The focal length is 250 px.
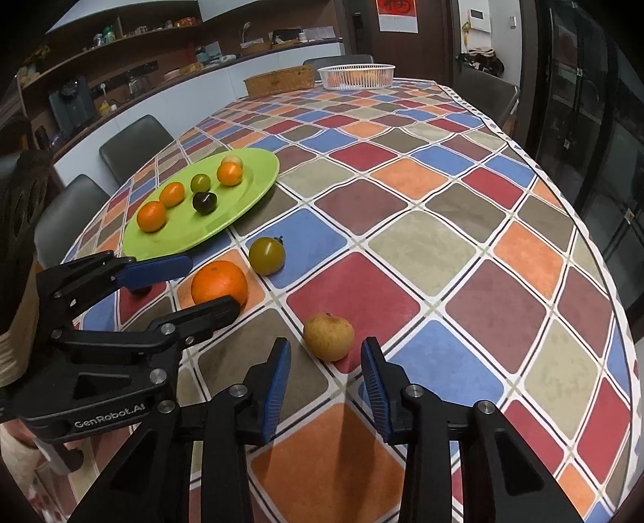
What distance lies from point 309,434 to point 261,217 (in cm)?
19.4

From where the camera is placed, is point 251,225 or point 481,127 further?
point 481,127

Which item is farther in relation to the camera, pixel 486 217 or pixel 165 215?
pixel 165 215

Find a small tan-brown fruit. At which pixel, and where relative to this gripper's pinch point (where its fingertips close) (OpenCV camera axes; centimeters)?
[328, 336], offset (0.0, -0.6, -0.4)

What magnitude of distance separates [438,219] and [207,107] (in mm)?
1769

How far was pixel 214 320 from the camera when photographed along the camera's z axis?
0.119m

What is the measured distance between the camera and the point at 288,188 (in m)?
0.258

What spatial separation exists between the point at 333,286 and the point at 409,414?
11.1 centimetres

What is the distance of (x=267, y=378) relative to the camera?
0.084 meters

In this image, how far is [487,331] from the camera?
13.3 cm

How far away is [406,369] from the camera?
130mm

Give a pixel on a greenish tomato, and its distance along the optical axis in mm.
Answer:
[267,255], 171 mm

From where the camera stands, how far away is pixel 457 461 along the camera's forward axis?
91 millimetres

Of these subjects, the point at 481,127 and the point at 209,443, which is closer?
the point at 209,443

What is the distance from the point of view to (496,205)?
205mm

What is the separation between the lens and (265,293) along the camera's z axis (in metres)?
0.175

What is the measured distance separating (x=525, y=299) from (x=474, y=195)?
12.9cm

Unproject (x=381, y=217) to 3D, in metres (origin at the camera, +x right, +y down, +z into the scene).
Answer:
(0.048, -0.053, 0.209)

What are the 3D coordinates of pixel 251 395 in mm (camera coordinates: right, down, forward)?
(-25, 40, 75)
